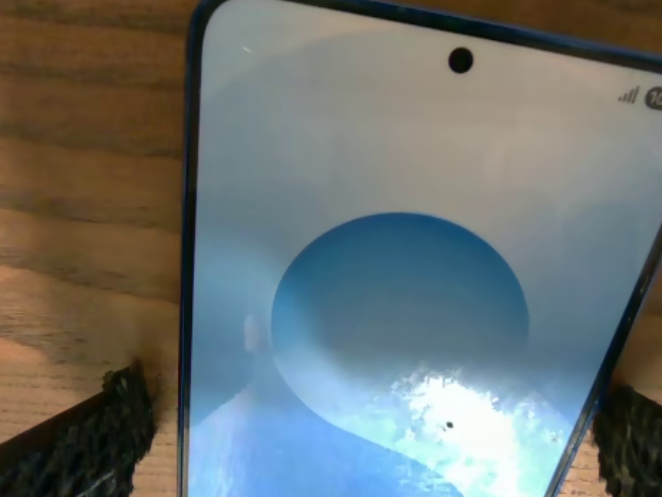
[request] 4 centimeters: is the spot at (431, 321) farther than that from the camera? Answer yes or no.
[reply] yes
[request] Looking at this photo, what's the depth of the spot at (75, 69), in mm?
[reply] 78 millimeters
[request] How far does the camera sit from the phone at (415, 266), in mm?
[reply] 80 millimeters
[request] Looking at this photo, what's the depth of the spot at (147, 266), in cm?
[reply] 8.9 centimeters
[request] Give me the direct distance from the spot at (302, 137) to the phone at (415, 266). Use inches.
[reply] 1.1 inches
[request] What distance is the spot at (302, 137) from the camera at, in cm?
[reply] 7.5 centimeters
